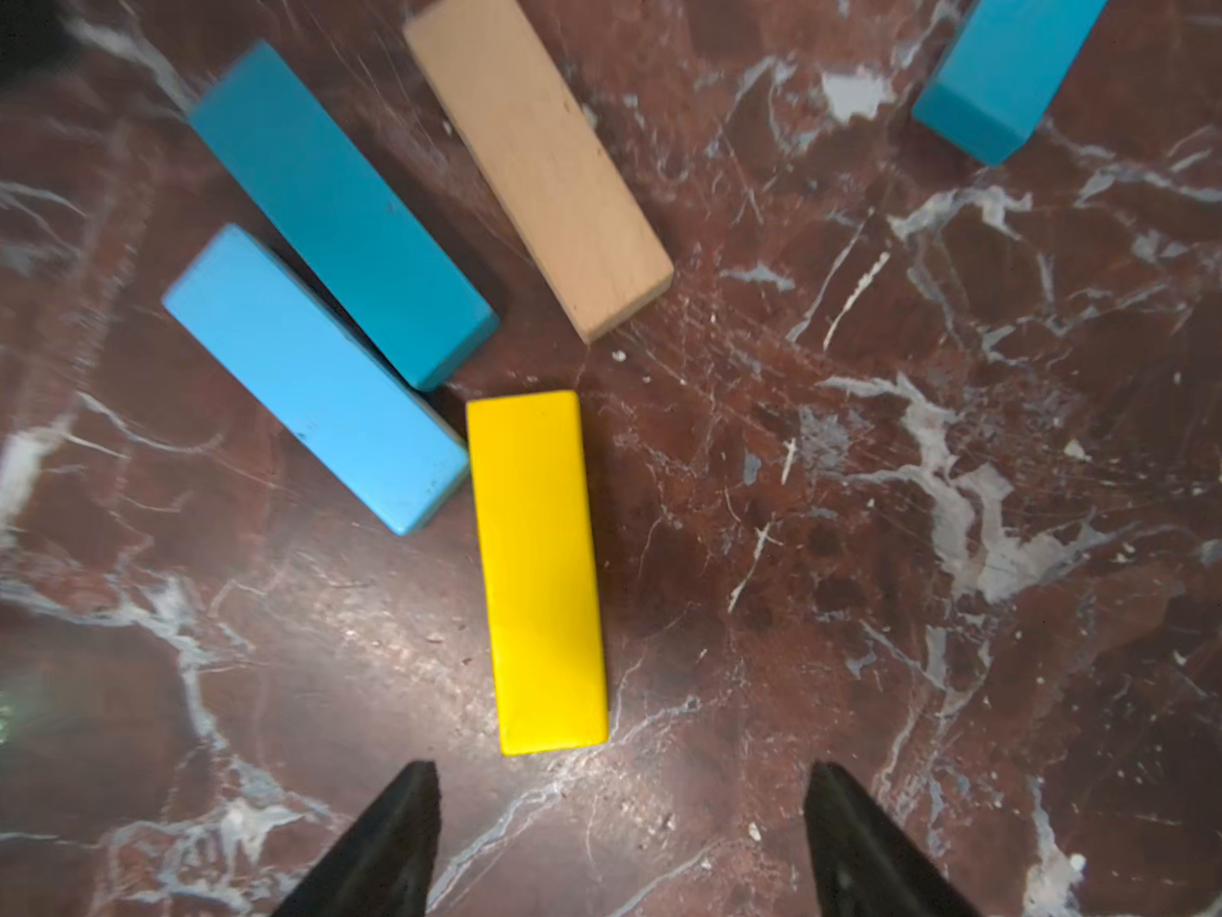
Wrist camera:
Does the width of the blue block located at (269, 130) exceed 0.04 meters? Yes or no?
No
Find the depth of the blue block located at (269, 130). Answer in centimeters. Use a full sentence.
Relative to the camera, the blue block located at (269, 130) sits at a depth of 14 centimeters.
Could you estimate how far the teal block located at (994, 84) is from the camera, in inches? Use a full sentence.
The teal block located at (994, 84) lies at roughly 6 inches from the camera.
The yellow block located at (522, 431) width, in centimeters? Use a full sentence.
For the yellow block located at (522, 431), the width is 3 centimeters.
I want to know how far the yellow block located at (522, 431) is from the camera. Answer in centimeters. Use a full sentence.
From the lens, the yellow block located at (522, 431) is about 14 centimeters away.
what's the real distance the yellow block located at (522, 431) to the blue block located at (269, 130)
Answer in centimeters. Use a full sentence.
The 3D distance between the yellow block located at (522, 431) and the blue block located at (269, 130) comes to 10 centimeters.
